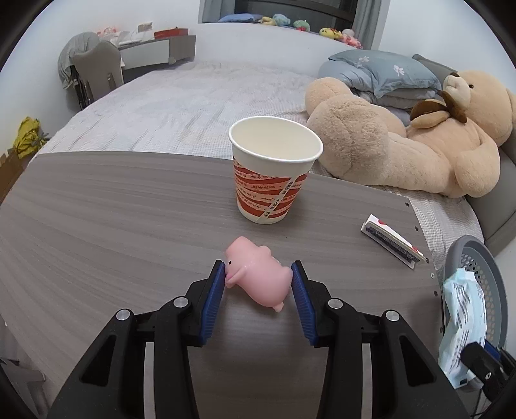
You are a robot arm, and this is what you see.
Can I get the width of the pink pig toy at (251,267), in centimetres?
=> 4.1 centimetres
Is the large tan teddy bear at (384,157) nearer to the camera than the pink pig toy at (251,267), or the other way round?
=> the pink pig toy
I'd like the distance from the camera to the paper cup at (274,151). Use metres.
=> 0.170 metres
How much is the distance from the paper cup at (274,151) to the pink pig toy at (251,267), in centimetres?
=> 10.7 centimetres
